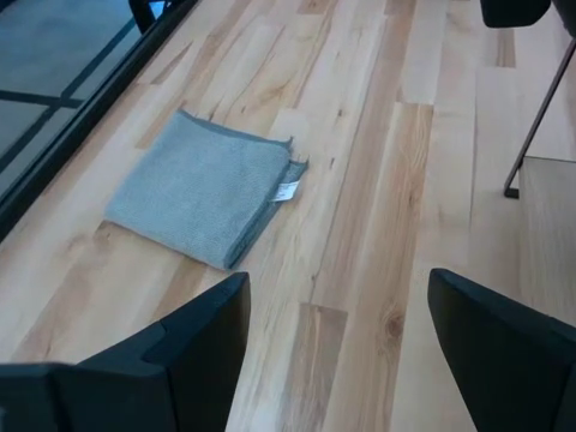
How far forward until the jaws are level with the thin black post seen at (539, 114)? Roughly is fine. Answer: 21 cm
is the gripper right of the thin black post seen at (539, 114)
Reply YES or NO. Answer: NO
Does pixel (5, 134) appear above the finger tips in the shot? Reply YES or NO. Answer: YES
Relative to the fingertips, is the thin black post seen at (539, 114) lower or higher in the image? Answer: higher
